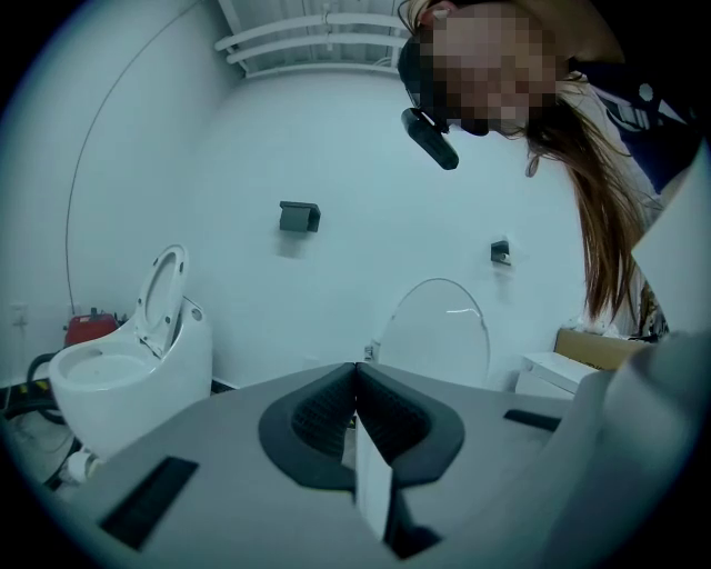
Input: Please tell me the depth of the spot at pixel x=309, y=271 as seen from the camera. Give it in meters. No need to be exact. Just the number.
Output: 0.82
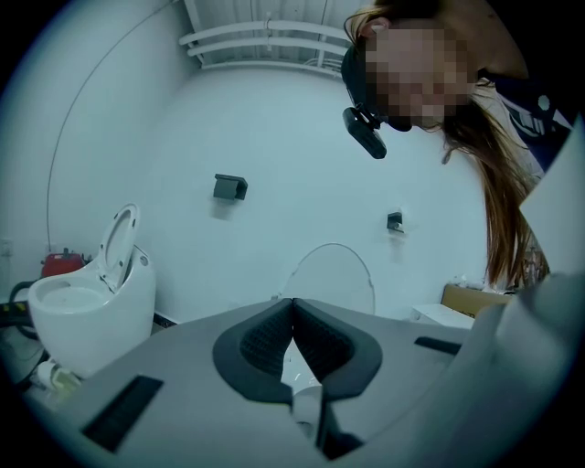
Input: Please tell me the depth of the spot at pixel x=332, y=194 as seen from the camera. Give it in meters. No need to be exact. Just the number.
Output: 0.89
